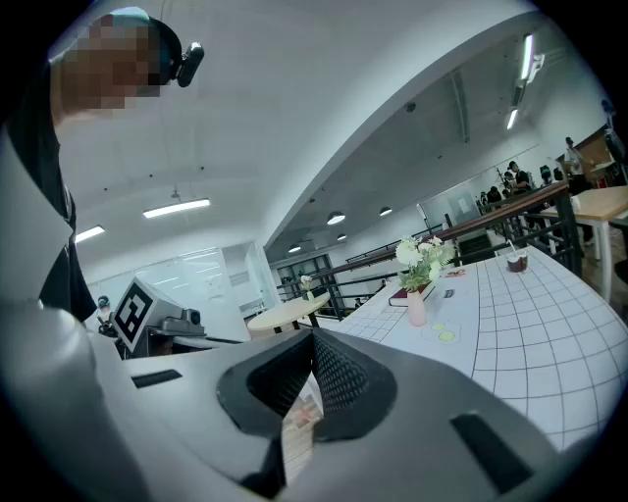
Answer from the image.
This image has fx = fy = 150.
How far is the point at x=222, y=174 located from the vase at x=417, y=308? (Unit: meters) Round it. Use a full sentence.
The vase at x=417, y=308 lies at a distance from the point at x=222, y=174 of about 3.6 m.
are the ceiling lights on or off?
They're on.
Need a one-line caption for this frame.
Wrist-camera view of a gripper beside a grid-topped table in a busy white-walled room.
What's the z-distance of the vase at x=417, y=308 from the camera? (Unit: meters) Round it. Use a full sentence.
Along the camera's viewing axis, the vase at x=417, y=308 is 0.4 m out.
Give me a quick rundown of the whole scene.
A gripper is in the foreground of a bright indoor space with white walls, ceiling lights and a railing. To the right is a table with a white grid-patterned top holding flowers in a pink vase and a dark drink, and a round table stands further back. Someone wearing a cap and a head-mounted device is at the upper left, with more people in the background on the right.
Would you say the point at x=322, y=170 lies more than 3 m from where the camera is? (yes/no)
No
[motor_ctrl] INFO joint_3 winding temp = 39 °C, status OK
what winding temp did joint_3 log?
39 °C
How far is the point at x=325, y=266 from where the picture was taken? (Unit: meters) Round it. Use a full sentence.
Looking through the camera, the point at x=325, y=266 is about 5.8 m away.
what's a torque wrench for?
It tightens a bolt or nut to a set torque so it isn't too loose or overtightened.
